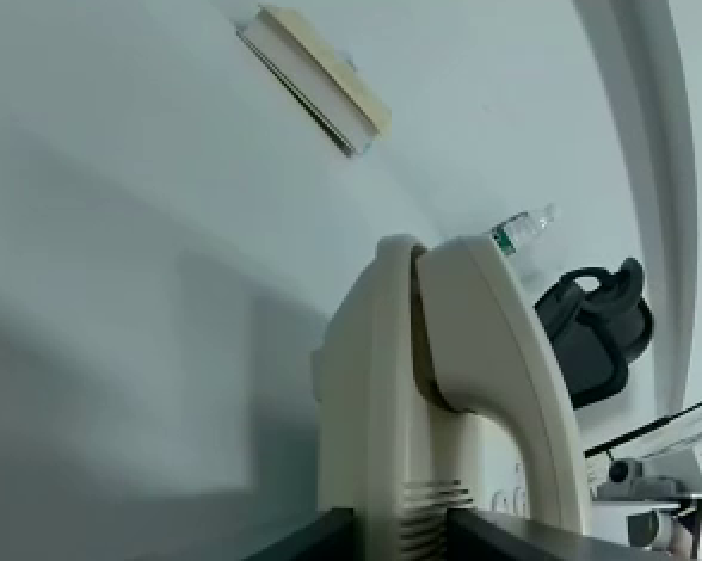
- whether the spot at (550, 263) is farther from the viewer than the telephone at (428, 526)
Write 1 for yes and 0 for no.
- 1
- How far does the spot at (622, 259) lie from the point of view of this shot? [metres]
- 1.230 m
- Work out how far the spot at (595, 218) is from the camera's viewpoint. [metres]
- 1.112 m
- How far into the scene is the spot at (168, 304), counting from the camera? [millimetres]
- 156 mm
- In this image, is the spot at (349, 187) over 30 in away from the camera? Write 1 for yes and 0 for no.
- 0
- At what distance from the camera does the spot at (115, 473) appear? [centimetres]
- 9.7 cm
